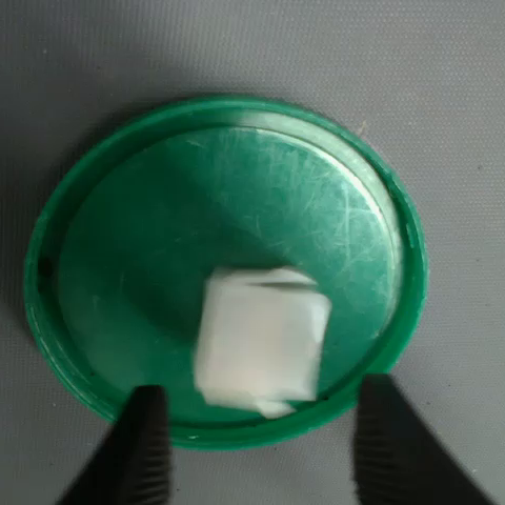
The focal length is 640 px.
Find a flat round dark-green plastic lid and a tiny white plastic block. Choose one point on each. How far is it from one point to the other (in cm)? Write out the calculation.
Flat round dark-green plastic lid: pixel (105, 179), depth: about 12.9 cm
Tiny white plastic block: pixel (260, 336), depth: about 14.4 cm
Gap in the image plane: about 4.6 cm
Depth gap = 14.4 - 12.9 = 1.5 cm
Distance = sqrt(gap in the image plane^2 + depth gap^2) = sqrt(4.6^2 + 1.5^2) = 4.8 cm
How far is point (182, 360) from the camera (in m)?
0.15
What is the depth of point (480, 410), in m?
0.17
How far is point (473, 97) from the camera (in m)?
0.13
